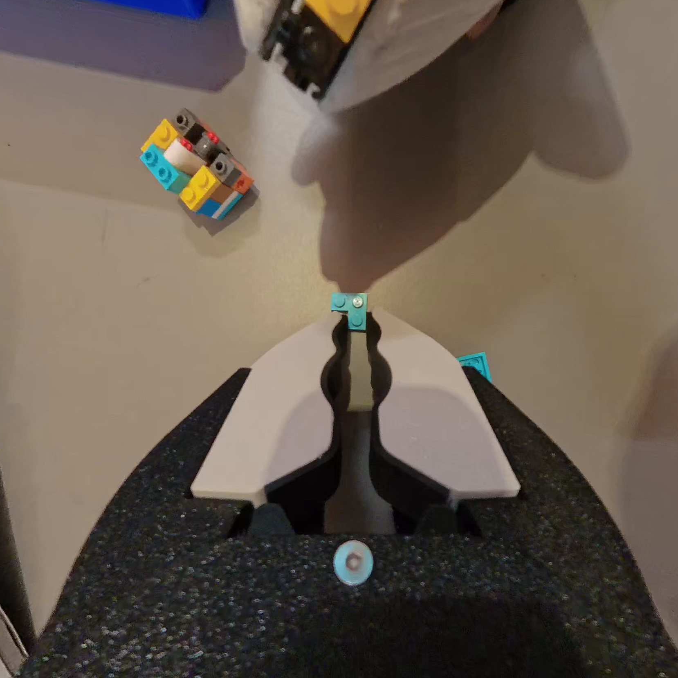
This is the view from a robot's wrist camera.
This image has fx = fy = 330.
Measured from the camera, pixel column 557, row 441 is fourteen centimetres away.
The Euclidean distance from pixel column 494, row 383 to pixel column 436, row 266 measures six centimetres.
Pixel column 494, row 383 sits fourteen centimetres from the camera.
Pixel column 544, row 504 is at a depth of six centimetres.
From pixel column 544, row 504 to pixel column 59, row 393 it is eighteen centimetres.
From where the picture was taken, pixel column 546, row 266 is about fifteen centimetres away.
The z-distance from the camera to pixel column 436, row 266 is fifteen centimetres.
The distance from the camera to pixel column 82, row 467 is fifteen centimetres.
